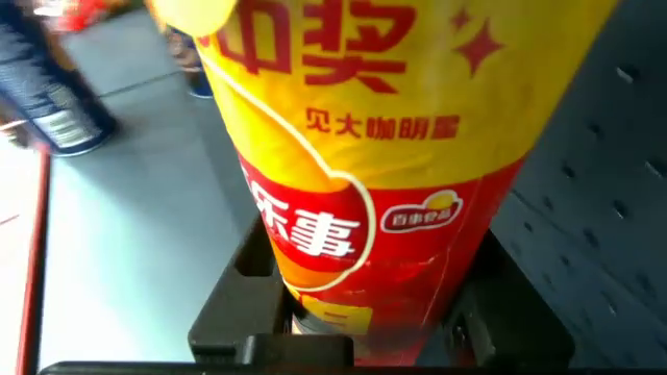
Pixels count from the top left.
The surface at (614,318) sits 18.0 cm from the camera.
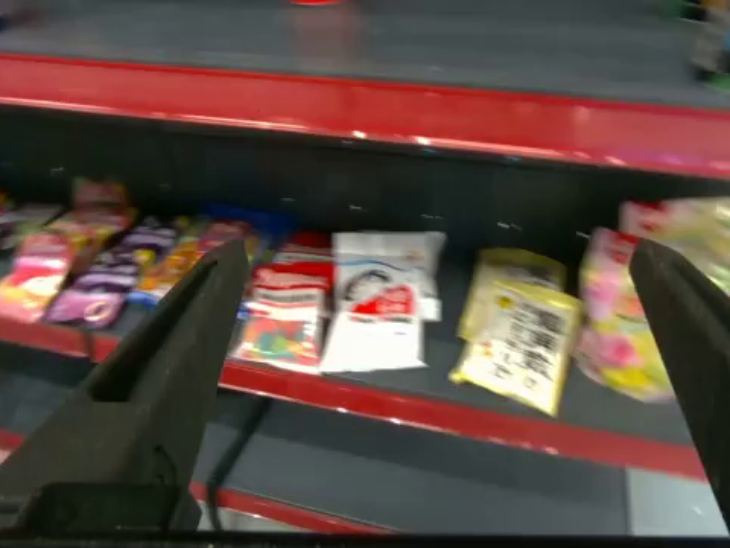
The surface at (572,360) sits 66.0 cm from the camera.
